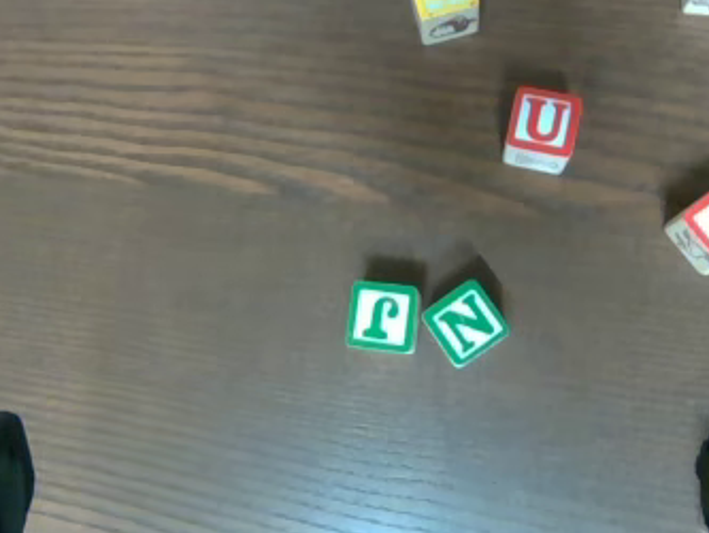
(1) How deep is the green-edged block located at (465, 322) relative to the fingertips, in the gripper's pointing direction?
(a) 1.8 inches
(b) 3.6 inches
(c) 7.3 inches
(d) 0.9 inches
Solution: (c) 7.3 inches
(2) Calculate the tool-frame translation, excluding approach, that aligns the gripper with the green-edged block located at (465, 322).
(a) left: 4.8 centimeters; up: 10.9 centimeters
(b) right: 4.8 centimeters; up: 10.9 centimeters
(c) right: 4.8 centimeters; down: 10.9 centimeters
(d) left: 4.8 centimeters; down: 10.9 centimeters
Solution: (c) right: 4.8 centimeters; down: 10.9 centimeters
